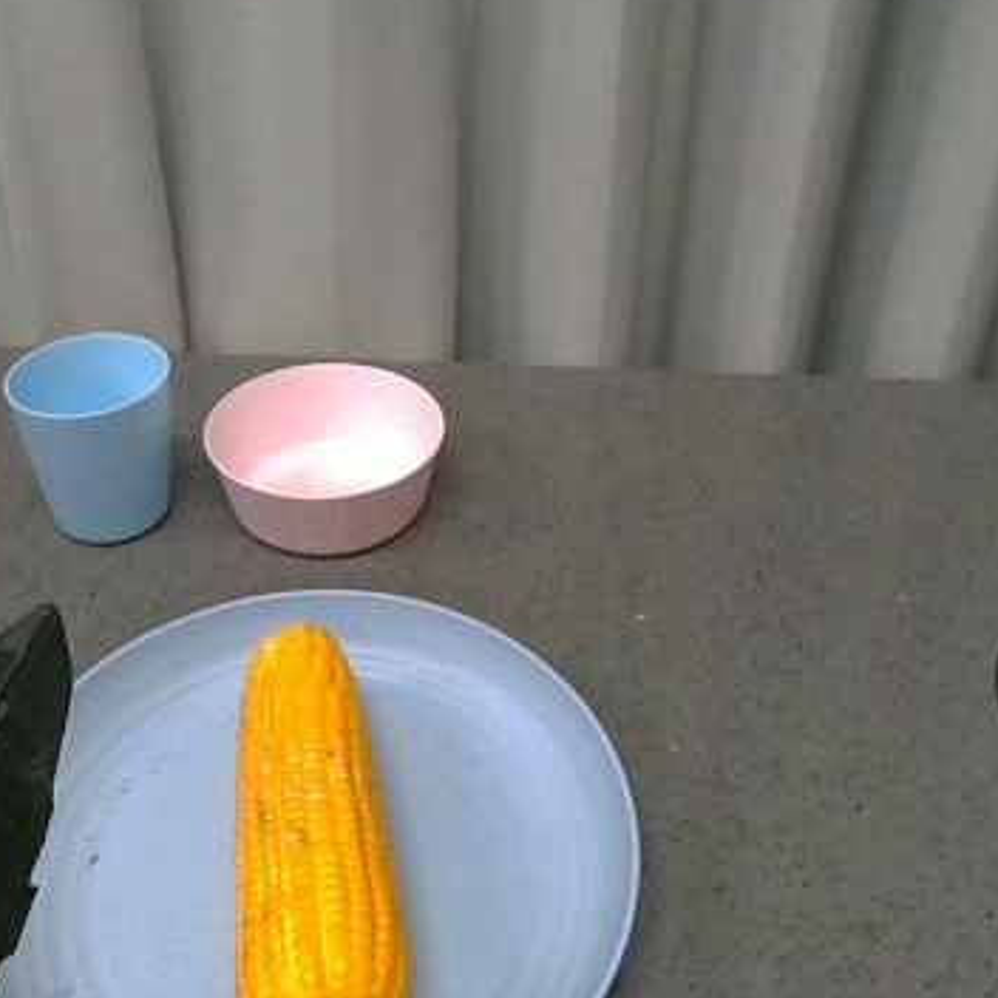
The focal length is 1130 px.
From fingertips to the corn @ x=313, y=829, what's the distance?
~28.3 centimeters
